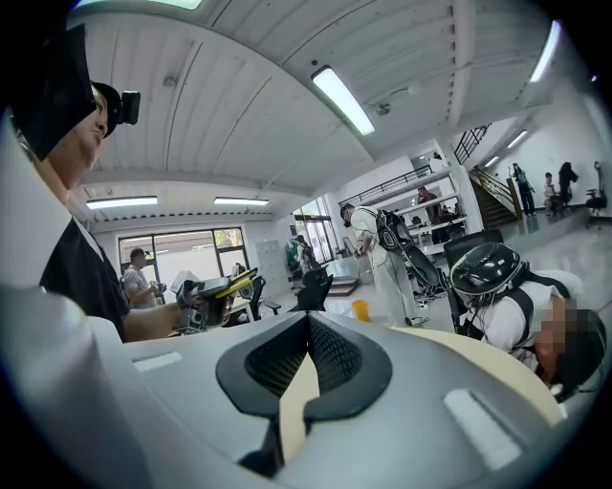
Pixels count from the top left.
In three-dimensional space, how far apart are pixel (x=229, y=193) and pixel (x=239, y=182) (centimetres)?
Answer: Somewhere around 63.1 cm.
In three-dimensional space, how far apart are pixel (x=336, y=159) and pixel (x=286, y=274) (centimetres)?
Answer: Somewhere around 361.8 cm.
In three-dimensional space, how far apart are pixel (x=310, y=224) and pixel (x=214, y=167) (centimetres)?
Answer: Somewhere around 350.6 cm.
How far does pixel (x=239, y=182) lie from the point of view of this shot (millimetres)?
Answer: Close to 2440 mm.
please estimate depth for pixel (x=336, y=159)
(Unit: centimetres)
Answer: Its depth is about 269.1 cm.
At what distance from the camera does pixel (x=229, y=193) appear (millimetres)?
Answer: Approximately 2888 mm.
